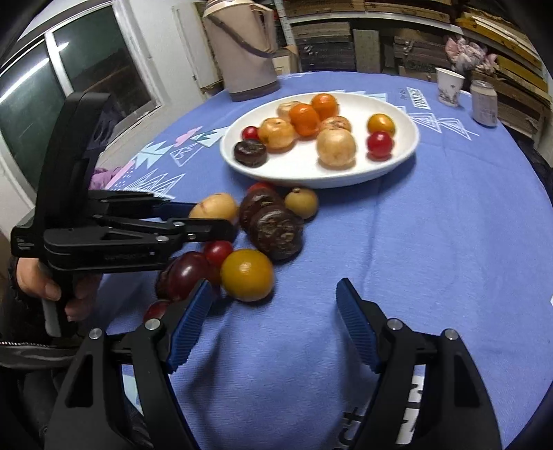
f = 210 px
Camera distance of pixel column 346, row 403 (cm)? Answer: 8.8 centimetres.
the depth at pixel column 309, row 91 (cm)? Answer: 44.7 centimetres.
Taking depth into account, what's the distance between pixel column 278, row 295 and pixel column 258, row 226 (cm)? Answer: 5.2 centimetres.
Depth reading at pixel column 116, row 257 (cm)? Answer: 9.1 centimetres.
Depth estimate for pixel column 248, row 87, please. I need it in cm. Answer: 49.1 centimetres.
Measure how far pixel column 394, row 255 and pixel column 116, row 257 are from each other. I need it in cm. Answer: 18.4 centimetres.
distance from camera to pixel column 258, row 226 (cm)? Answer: 15.0 centimetres.
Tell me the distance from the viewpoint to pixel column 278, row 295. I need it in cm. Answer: 14.9 centimetres.
